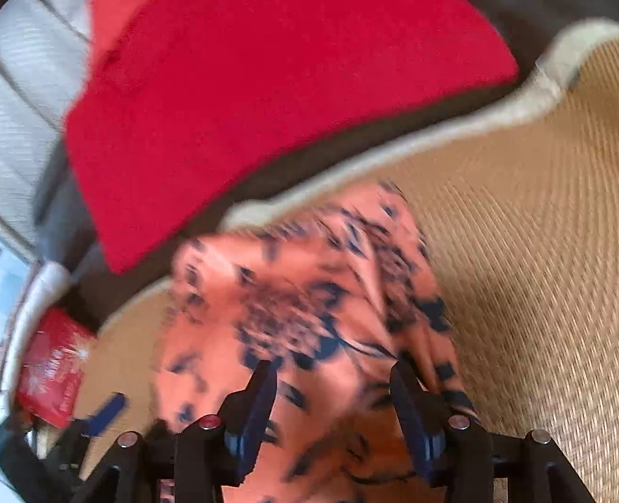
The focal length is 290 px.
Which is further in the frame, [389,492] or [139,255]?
[139,255]

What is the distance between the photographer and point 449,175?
0.24 metres

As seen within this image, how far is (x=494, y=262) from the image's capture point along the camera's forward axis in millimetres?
163

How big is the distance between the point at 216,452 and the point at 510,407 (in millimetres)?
137

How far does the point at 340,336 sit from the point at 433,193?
0.17m

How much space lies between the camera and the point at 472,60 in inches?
11.42

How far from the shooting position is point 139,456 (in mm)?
55

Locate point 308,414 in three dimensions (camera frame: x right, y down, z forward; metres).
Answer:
(-0.001, 0.070, 0.111)

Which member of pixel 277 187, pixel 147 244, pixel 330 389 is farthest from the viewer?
pixel 147 244

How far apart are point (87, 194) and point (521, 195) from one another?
0.78 meters

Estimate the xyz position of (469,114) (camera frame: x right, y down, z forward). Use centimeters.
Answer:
(20.5, -19.0, 31.3)

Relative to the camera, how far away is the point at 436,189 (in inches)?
9.32

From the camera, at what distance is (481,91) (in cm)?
30.0

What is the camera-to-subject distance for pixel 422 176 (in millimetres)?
260

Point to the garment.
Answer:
(306, 316)

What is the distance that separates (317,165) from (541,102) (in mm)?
324

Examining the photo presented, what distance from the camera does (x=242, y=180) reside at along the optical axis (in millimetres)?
430

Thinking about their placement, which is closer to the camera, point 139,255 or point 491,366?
point 491,366
